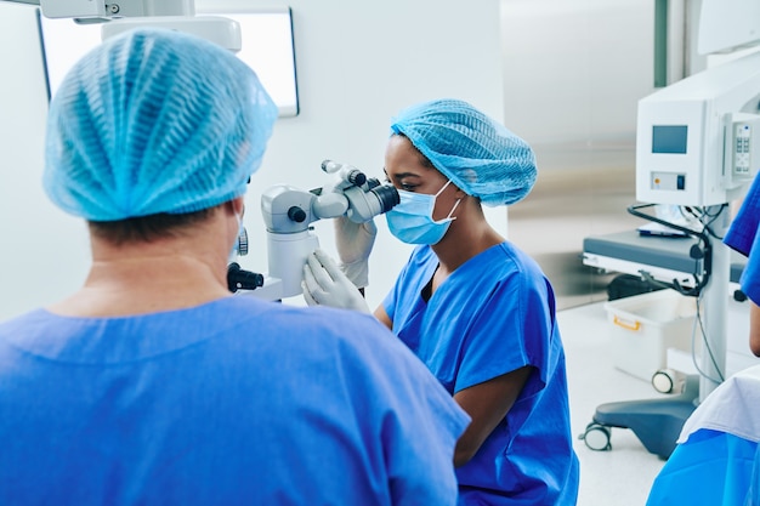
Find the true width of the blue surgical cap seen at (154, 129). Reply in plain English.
I'd say 0.8 ft.
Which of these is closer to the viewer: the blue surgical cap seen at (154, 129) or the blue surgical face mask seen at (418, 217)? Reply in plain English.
It's the blue surgical cap.
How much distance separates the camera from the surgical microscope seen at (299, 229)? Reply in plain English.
Approximately 6.2 ft.
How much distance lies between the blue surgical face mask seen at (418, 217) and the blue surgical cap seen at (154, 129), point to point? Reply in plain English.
Around 2.4 ft, point to point.
